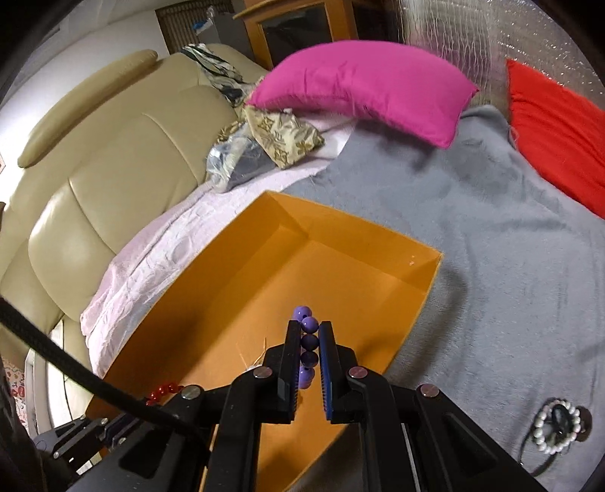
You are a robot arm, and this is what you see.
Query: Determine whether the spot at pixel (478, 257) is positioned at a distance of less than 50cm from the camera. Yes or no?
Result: yes
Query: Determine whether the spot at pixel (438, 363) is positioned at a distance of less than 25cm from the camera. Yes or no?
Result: yes
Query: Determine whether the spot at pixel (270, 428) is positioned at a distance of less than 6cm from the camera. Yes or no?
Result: no
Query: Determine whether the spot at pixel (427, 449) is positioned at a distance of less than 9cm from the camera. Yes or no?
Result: yes
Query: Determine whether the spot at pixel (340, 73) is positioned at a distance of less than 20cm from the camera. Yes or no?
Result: no
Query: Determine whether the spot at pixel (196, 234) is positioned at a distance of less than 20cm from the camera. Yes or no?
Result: no
